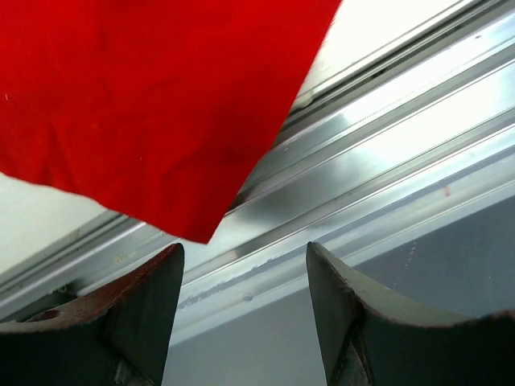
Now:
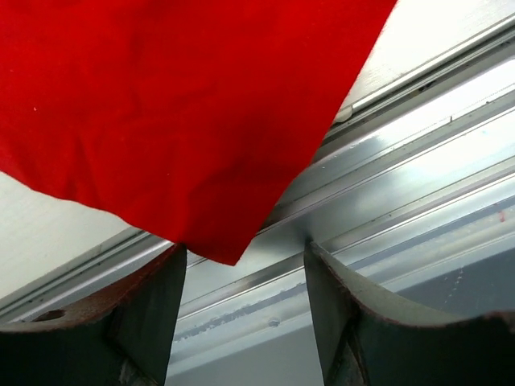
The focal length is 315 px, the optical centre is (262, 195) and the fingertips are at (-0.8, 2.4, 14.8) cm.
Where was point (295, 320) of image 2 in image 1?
[268, 294]
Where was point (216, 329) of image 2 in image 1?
[194, 306]
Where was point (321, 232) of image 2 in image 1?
[289, 210]
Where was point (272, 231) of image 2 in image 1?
[242, 210]
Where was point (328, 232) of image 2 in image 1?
[295, 210]
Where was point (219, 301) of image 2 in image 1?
[195, 279]
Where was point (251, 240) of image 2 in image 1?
[221, 220]
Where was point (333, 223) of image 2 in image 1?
[299, 201]
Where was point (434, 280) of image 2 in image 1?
[392, 251]
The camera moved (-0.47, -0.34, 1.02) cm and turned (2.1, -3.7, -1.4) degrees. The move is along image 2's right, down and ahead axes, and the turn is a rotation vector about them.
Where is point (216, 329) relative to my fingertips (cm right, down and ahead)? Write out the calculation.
In image 1: (194, 306)
Lens distortion: small
With the camera's turn undone = (194, 306) rotated by (-2.1, 3.7, 1.4) degrees = (211, 316)
Parallax in y = 316 - 329 = -13 px
Pixels from centre = 316 - 195 = 121 px
Depth = (focal length · move down - pixels from centre · move ahead) / parallax = (315 · (-0.34) - 121 · 1.02) / (-13) = (-107.1 - 123.42) / (-13) = -230.52 / (-13) = 17.7 cm
Right of the camera = (x - centre x) · depth / focal length = (216 - 262) · 17.7 / 315 = -2.6 cm
Down from the camera = (y - centre y) · depth / focal length = (329 - 195) · 17.7 / 315 = 7.5 cm
Offset = (right, down, depth) - fingertips = (-2.6, 7.5, 17.7) - (-0.8, 2.4, 14.8) = (-1.8, 5.1, 2.9) cm
Would closing now pinch that exact spot? no
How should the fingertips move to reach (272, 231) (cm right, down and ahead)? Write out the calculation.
In image 1: (242, 210)
Lens distortion: small
With the camera's turn undone = (242, 210) rotated by (-2.1, 3.7, 1.4) degrees = (262, 221)
Parallax in x = 262 - 272 = -10 px
Pixels from centre = 262 - 262 = 0 px
Depth = (focal length · move right - pixels from centre · move ahead) / parallax = (315 · (-0.47) - 0 · 1.02) / (-10) = (-148.05 - 0) / (-10) = -148.05 / (-10) = 14.8 cm
Right of the camera = (x - centre x) · depth / focal length = (272 - 262) · 14.8 / 315 = 0.5 cm
Down from the camera = (y - centre y) · depth / focal length = (231 - 195) · 14.8 / 315 = 1.7 cm
Offset = (right, down, depth) - fingertips = (0.5, 1.7, 14.8) - (-0.8, 2.4, 14.8) = (1.3, -0.7, 0.0) cm
Would closing now pinch that exact spot? maybe
